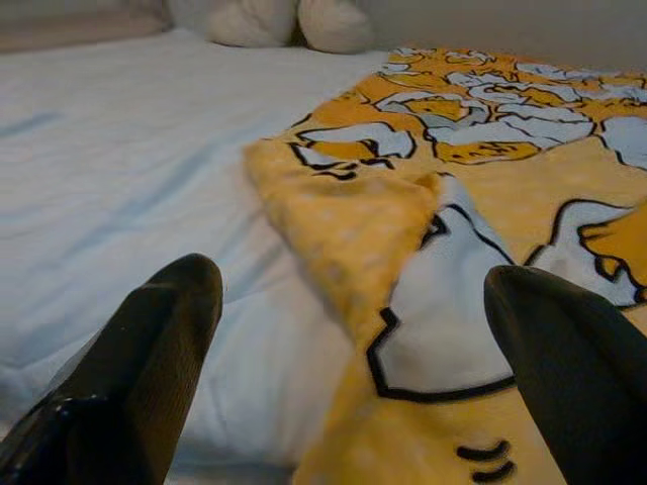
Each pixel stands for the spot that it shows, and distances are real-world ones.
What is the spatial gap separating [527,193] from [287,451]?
0.299 meters

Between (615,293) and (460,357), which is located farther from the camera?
(615,293)

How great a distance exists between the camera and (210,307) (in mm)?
97

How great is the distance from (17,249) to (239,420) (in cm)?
22.9

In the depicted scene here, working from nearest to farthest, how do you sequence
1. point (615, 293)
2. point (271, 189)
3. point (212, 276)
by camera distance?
point (212, 276) → point (615, 293) → point (271, 189)

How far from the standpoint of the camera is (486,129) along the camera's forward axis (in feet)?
1.809

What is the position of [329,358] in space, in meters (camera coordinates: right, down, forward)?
(0.004, 0.071, 0.245)

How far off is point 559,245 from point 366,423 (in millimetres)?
203

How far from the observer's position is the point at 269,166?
356 millimetres

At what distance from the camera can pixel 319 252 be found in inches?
10.42

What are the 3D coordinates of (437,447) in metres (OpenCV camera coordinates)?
(0.052, 0.093, 0.184)

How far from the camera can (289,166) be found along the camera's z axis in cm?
34.4

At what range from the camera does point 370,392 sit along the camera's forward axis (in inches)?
7.96

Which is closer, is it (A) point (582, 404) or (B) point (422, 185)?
(A) point (582, 404)

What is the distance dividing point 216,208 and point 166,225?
45mm

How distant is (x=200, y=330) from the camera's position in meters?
0.089

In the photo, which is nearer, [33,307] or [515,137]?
[33,307]

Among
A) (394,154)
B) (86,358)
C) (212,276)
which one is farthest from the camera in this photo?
(394,154)

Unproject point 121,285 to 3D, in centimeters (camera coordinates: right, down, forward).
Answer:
(-14.4, 3.3, 29.3)

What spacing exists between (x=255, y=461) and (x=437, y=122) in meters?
0.485

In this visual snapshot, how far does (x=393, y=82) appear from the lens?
0.779m

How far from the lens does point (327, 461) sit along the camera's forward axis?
0.691 feet

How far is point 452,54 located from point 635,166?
0.741 metres
